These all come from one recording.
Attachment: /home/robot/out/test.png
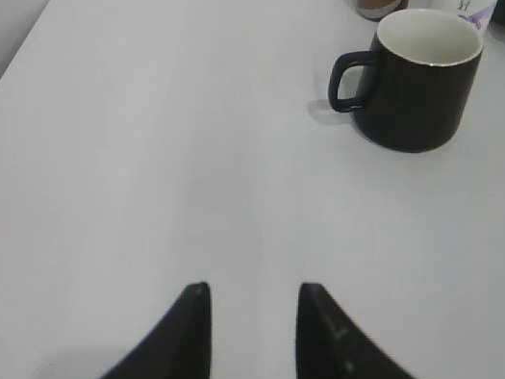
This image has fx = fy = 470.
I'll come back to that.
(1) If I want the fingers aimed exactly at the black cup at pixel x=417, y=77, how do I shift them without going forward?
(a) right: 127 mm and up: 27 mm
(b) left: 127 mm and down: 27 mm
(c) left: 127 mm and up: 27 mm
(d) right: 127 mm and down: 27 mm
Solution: a
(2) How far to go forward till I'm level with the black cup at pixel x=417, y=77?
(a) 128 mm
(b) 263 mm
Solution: b
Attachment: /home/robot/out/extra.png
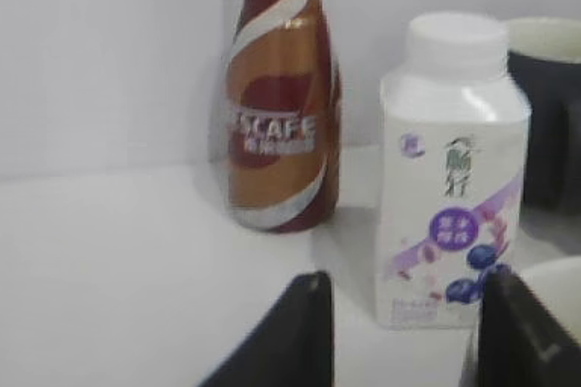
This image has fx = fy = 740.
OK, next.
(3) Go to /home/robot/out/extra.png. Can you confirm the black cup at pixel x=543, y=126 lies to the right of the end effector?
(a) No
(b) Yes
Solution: b
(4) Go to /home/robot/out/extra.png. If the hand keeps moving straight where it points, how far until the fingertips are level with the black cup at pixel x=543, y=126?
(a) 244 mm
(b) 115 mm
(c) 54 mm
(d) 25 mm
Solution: a
